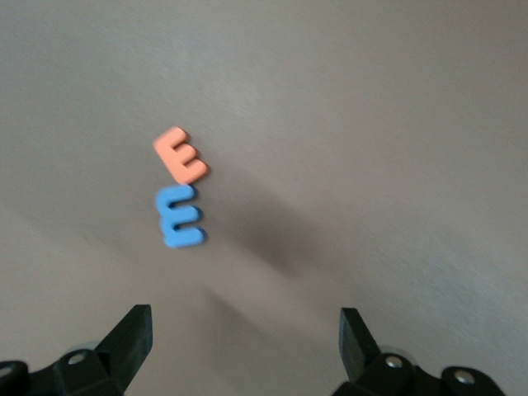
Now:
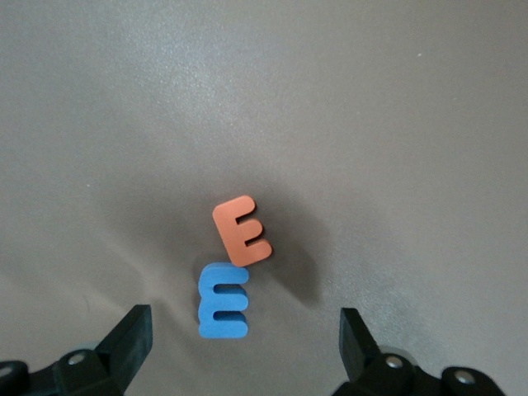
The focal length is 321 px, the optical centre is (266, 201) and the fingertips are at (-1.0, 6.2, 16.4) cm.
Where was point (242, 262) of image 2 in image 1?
[184, 180]
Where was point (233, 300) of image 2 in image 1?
[186, 213]
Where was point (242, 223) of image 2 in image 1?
[178, 150]
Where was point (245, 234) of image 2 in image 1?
[182, 158]
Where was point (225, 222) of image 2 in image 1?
[164, 150]
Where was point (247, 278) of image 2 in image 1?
[193, 194]
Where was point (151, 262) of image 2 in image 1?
[115, 195]
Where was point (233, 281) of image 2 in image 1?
[182, 198]
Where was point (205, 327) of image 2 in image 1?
[168, 237]
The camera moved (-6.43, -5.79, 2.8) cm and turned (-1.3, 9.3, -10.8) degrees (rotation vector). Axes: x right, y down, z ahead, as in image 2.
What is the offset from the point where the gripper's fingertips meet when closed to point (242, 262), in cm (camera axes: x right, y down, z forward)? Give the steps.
Match in image 1: (184, 180)
Lens distortion: small
Without the rotation = (184, 180) rotated by (1.3, -9.3, 10.8) degrees = (132, 150)
Shift in y = 150 - 262 = -112 px
Pixels from centre = 150 - 201 = -51 px
Depth = (focal length * move down - pixels from centre * move ahead) / shift = (321 * (-5.79) - (-51) * 2.8) / (-112) = (-1858.59 - (-142.8)) / (-112) = -1715.79 / (-112) = 15.3 cm
Right of the camera = (x - centre x) * depth / focal length = (242 - 266) * 15.3 / 321 = -1.1 cm
Down from the camera = (y - centre y) * depth / focal length = (262 - 201) * 15.3 / 321 = 2.9 cm
Offset = (right, down, depth) - fingertips = (-1.1, 2.9, 15.3) - (-1.0, 6.2, 16.4) = (-0.1, -3.3, -1.1) cm
Is that point where the fingertips would close? no
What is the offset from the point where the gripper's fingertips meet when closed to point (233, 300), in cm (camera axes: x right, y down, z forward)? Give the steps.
Match in image 1: (186, 213)
Lens distortion: small
Without the rotation = (186, 213) rotated by (1.3, -9.3, 10.8) degrees = (128, 185)
Shift in y = 185 - 300 = -115 px
Pixels from centre = 185 - 201 = -16 px
Depth = (focal length * move down - pixels from centre * move ahead) / shift = (321 * (-5.79) - (-16) * 2.8) / (-115) = (-1858.59 - (-44.8)) / (-115) = -1813.79 / (-115) = 15.8 cm
Right of the camera = (x - centre x) * depth / focal length = (233 - 266) * 15.8 / 321 = -1.6 cm
Down from the camera = (y - centre y) * depth / focal length = (300 - 201) * 15.8 / 321 = 4.9 cm
Offset = (right, down, depth) - fingertips = (-1.6, 4.9, 15.8) - (-1.0, 6.2, 16.4) = (-0.6, -1.3, -0.6) cm
Is that point where the fingertips would close? maybe
